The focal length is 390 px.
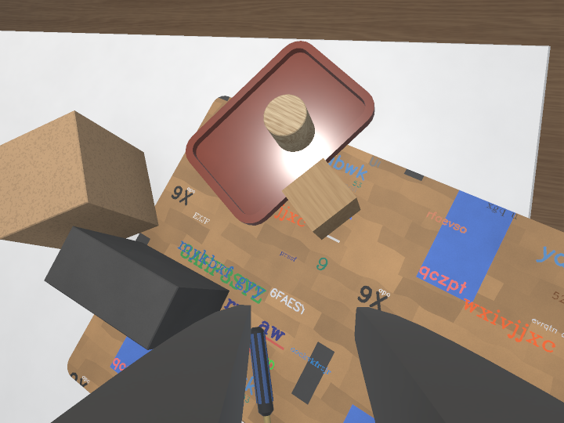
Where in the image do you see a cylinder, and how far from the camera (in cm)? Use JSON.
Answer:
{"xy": [289, 123], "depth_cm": 33.2}

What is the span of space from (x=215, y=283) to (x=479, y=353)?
0.225 metres

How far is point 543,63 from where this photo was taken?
12.93 inches

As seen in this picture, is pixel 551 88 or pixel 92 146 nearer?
pixel 92 146

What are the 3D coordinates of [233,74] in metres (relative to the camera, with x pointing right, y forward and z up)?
(-0.051, 0.410, 0.146)

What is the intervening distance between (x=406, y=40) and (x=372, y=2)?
21.5cm

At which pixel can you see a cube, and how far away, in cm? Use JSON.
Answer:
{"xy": [322, 199], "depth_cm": 30.8}

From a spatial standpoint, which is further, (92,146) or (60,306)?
(60,306)

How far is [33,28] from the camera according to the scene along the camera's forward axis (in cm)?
193.4

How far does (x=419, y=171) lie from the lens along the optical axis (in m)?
0.336

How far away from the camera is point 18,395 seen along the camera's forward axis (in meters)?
0.394

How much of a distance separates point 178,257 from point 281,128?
0.160m

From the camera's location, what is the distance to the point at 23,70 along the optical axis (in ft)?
1.633

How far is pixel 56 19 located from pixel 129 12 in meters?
0.424

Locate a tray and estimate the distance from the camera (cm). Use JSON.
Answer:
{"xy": [251, 150], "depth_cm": 38.0}

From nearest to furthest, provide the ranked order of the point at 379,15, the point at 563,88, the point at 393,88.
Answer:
1. the point at 393,88
2. the point at 563,88
3. the point at 379,15

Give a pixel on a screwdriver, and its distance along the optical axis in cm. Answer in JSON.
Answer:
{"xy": [262, 373], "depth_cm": 32.0}

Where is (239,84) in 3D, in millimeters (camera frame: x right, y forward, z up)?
(-45, 405, 133)

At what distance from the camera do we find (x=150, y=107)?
0.430m

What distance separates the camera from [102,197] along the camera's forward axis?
1.049 ft

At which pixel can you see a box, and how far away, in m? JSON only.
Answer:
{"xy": [132, 286], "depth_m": 0.280}

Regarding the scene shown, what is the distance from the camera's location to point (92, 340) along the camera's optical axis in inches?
15.12
